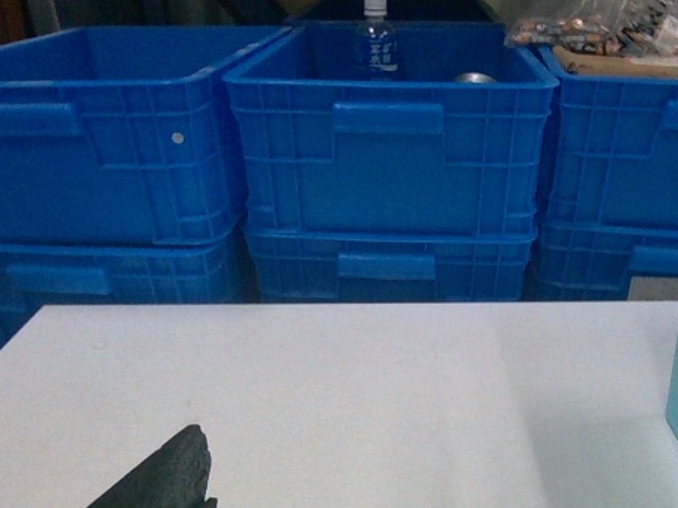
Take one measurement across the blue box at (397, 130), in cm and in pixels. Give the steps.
Real size ≈ 28.9 cm
Edge pixels: (241, 130), (541, 130)
Apparent size = 541 - 241 = 300 px
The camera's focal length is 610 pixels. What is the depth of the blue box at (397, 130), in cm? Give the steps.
Distance from the camera = focal length × real size / apparent size = 610 × 28.9 / 300 = 58.8 cm
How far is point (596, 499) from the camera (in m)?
0.400
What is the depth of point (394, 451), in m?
0.440
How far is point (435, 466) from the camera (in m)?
0.426
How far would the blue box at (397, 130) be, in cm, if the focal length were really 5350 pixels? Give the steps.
Distance from the camera = focal length × real size / apparent size = 5350 × 28.9 / 300 = 515.4 cm
